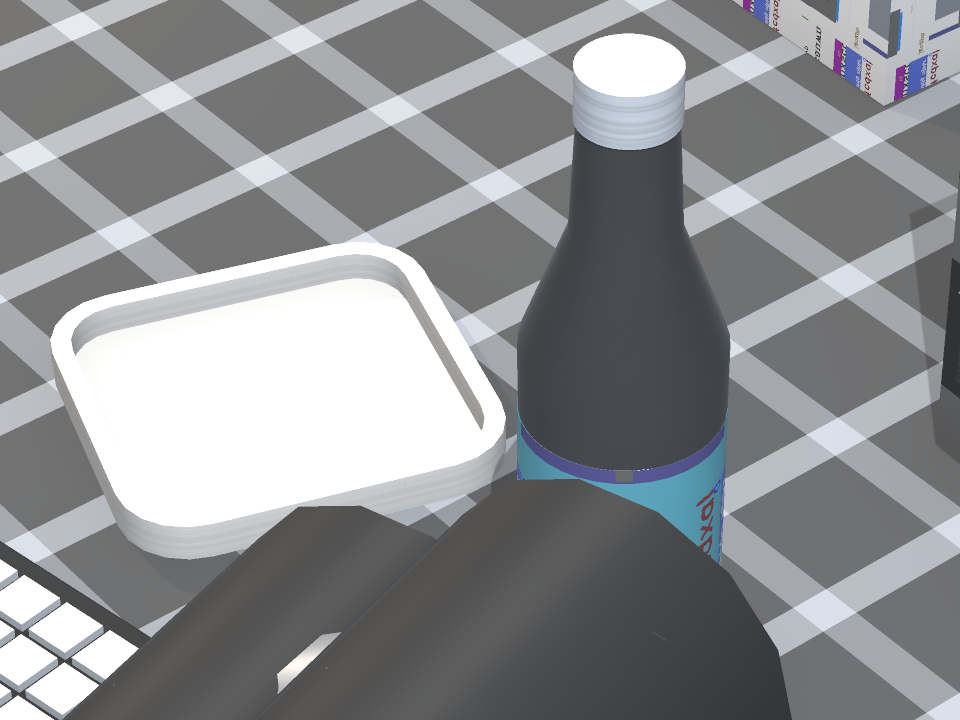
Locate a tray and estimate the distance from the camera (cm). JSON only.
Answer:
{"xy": [275, 397], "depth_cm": 126.1}

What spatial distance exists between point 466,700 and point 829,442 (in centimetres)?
50.8

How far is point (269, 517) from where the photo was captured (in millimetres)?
1203

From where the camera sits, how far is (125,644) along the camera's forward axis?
1.148 m

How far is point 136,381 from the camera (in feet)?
4.162

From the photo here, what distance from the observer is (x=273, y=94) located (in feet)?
4.607

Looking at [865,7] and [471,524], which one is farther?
[865,7]

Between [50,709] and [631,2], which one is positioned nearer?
[50,709]

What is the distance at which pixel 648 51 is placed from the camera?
1014mm

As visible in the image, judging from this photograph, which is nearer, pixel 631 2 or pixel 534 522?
pixel 534 522

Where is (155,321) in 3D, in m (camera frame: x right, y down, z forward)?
(-0.111, -0.013, 1.294)

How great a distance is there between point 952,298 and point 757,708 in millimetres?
429

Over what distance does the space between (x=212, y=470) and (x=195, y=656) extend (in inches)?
16.43

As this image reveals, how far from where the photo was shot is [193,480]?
4.031ft

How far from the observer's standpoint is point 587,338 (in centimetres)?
104.0

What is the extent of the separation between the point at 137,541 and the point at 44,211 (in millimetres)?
185

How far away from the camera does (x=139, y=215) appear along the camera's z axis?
134.6 centimetres

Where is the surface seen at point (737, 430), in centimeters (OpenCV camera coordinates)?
(8.5, 2.3, 125.1)
